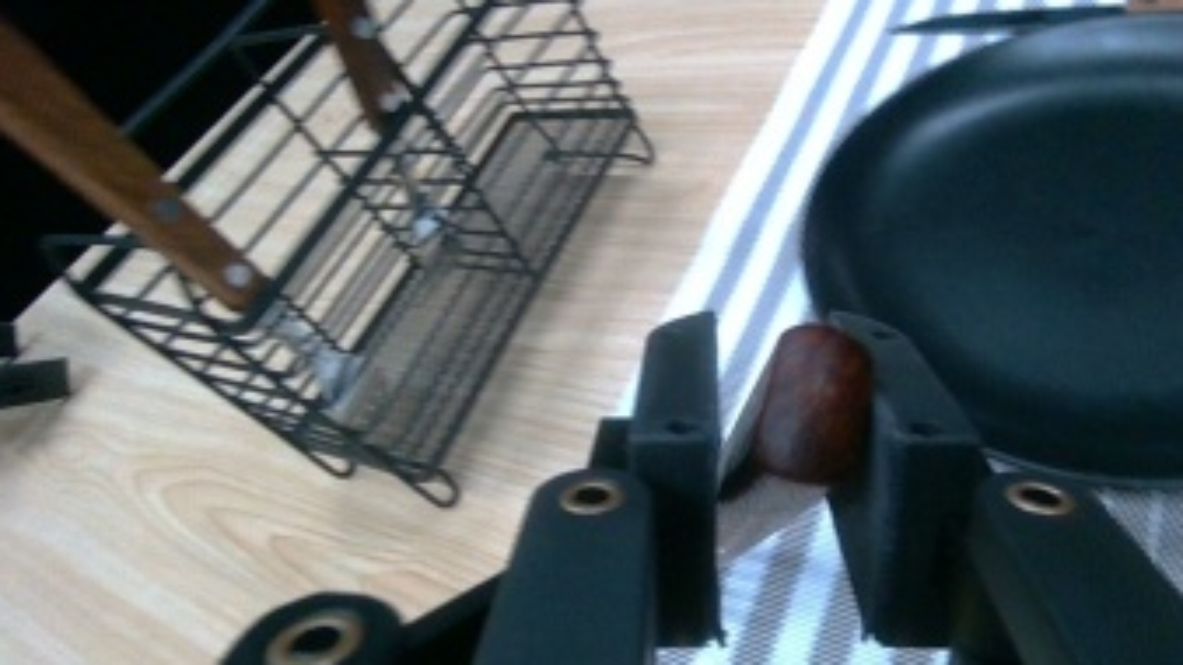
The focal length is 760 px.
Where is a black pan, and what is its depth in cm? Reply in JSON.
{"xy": [1125, 208], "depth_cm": 27.4}
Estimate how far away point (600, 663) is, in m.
0.05
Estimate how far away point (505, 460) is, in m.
0.31
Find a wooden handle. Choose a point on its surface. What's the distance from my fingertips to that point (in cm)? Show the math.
Where the fingertips would meet: pixel (755, 390), depth ≈ 11.2 cm
Wooden handle: pixel (12, 89), depth ≈ 15.3 cm
Ahead = object depth - fingertip depth = 15.3 - 11.2 = 4.1 cm
Right of the fingertips ≈ -14.7 cm
Down from the fingertips ≈ -5.8 cm
Total distance = √(ahead² + right² + down²) = √(4.1² + (-14.7)² + (-5.8)²) = 16.3 cm
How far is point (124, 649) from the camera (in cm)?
31.6
